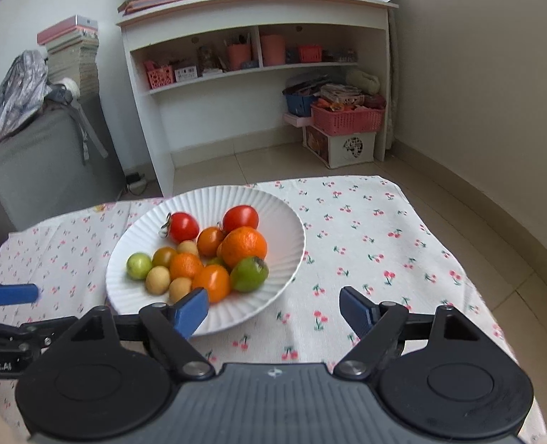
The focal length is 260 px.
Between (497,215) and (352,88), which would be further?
(352,88)

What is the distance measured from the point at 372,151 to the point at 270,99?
1.889 feet

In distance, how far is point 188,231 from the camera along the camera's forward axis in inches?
11.17

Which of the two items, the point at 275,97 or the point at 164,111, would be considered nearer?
the point at 164,111

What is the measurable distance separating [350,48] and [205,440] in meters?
1.391

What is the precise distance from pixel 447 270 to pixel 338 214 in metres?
0.155

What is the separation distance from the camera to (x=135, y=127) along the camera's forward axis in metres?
1.089

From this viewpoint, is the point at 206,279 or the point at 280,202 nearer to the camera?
the point at 206,279

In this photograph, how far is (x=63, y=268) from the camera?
29.7cm

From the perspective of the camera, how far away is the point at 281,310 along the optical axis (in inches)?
9.03

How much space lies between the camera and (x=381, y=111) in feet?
3.277

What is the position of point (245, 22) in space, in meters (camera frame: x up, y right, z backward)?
(0.654, -0.092, -0.680)

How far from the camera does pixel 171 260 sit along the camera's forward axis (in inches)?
10.03

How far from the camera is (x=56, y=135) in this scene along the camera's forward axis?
0.561 metres

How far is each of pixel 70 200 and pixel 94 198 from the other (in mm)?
165

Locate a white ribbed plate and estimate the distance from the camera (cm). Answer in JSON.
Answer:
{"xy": [290, 230], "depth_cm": 26.7}

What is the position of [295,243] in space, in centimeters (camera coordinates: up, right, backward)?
(-2.0, 2.1, -25.0)

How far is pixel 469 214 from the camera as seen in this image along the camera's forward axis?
800 millimetres
